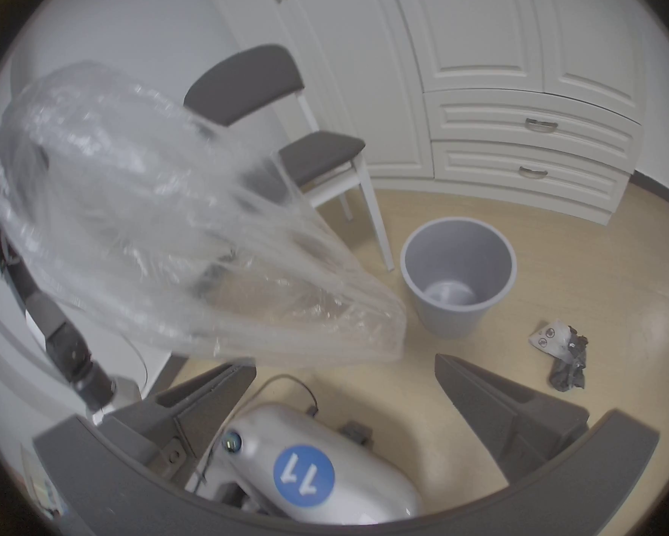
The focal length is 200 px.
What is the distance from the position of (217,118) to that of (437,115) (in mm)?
747

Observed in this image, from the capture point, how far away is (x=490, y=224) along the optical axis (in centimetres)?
60.2

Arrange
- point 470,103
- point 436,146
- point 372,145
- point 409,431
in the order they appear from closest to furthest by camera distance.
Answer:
1. point 409,431
2. point 470,103
3. point 436,146
4. point 372,145

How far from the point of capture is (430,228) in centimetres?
41.4

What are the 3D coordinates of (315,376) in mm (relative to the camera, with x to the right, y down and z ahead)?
(-58, 326, 548)

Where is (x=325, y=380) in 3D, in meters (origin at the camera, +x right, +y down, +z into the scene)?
(-0.029, 0.330, 0.529)

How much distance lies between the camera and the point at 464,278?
19.48 inches

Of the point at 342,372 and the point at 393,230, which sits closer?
the point at 342,372

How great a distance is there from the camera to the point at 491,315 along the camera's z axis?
44.0 cm

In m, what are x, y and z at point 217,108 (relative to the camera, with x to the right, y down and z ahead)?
(-0.376, -0.499, 0.454)

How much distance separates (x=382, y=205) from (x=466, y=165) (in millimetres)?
421

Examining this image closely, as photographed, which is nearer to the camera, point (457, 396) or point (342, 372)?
point (457, 396)

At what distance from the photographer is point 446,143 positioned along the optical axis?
59.5 cm

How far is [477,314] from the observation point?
0.30 metres

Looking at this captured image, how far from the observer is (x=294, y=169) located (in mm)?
389

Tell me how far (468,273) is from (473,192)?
0.47 meters

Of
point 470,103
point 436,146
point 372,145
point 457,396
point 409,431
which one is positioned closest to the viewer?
point 457,396

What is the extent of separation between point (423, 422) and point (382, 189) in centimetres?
101.0

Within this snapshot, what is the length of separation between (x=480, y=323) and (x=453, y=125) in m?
0.66

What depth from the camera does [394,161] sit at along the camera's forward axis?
31.60 inches

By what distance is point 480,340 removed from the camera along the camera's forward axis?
0.42 meters

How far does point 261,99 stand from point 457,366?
77.0 centimetres

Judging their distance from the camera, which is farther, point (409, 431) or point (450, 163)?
point (450, 163)
